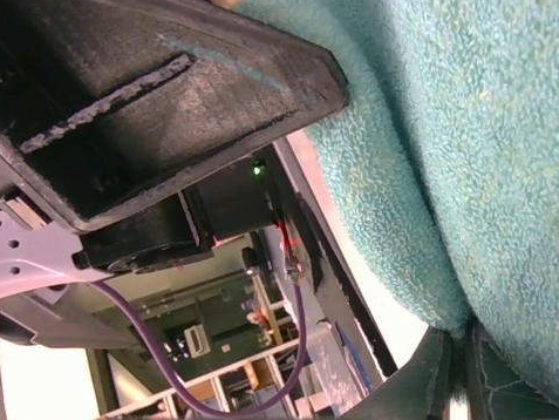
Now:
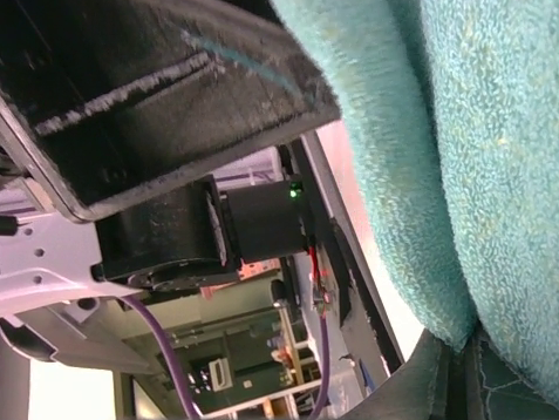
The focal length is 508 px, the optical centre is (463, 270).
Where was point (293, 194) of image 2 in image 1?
[257, 171]
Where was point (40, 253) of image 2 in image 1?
[15, 245]
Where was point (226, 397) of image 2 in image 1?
[206, 362]
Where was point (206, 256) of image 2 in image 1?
[184, 239]
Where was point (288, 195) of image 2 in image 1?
[252, 172]
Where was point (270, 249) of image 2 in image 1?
[240, 224]
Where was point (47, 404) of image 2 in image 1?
[22, 384]
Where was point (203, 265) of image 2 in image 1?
[181, 248]
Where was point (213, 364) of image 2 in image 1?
[189, 331]
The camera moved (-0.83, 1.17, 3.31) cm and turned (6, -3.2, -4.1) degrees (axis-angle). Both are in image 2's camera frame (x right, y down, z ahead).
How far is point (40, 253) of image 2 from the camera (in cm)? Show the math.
In image 1: (15, 245)
Lens distortion: too large to triangulate
Estimated depth ≈ 34.6 cm
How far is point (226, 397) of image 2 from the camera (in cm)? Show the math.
In image 1: (206, 362)
Lens distortion: small
Without the rotation = (206, 362) rotated by (-6, 3.2, 4.1) degrees = (228, 397)
Shift in x = 228 - 226 = 2 px, too small to triangulate
Estimated depth ≈ 381.1 cm
